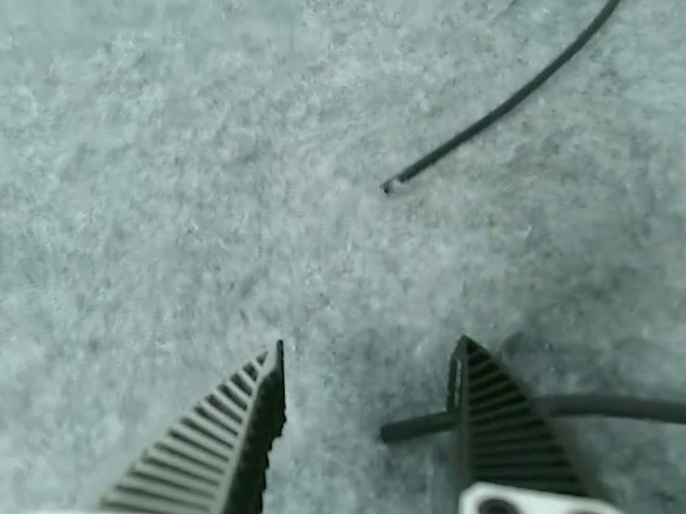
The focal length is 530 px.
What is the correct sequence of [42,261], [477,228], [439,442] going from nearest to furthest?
[439,442] → [477,228] → [42,261]

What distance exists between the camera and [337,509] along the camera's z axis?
0.499 feet

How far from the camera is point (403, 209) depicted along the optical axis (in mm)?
187

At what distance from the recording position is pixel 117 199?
0.678ft

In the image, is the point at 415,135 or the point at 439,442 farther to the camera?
the point at 415,135

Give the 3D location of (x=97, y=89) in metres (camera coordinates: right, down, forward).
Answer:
(-0.107, -0.072, 0.232)

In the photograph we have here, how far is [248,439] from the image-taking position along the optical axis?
0.305ft

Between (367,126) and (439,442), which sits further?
(367,126)

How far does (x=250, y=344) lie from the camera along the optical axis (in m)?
0.176

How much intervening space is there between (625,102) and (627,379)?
0.323 feet

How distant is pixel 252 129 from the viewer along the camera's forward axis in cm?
21.0

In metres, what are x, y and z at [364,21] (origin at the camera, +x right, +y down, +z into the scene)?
(0.009, -0.098, 0.224)

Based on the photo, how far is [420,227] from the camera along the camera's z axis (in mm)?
183

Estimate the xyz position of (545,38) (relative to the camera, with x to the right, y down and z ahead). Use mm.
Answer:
(78, -84, 207)

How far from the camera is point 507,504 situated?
0.074 meters

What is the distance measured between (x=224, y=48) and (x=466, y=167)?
4.65 inches

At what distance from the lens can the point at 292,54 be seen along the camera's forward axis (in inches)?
8.76

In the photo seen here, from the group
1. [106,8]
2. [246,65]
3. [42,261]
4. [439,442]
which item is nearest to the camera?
[439,442]

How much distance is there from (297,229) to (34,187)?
0.113 meters

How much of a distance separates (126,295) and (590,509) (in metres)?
0.163

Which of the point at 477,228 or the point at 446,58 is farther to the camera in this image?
the point at 446,58

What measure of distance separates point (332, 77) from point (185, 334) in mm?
116

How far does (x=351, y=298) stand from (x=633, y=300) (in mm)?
87
